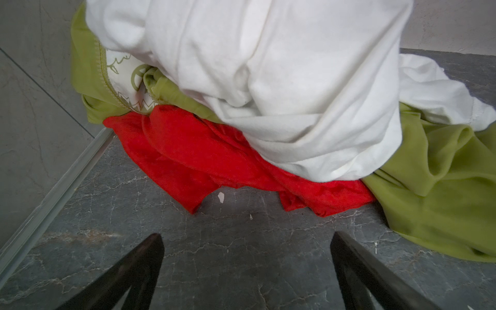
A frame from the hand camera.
Question: Moving the gripper 1 centimetre ahead, are its fingertips carried past the white cloth near (292, 67)?
Answer: No.

Question: Select the object closer to the gripper's fingertips: the red cloth near (193, 154) or the green cloth near (433, 187).
Answer: red cloth

Question: Which side of the jaws is the white cloth near (292, 67) on in the picture, left or right?
Answer: right

Question: Which is it in the photo: is the red cloth near (193, 154) up or down from the white cloth near (292, 67)?
Answer: down

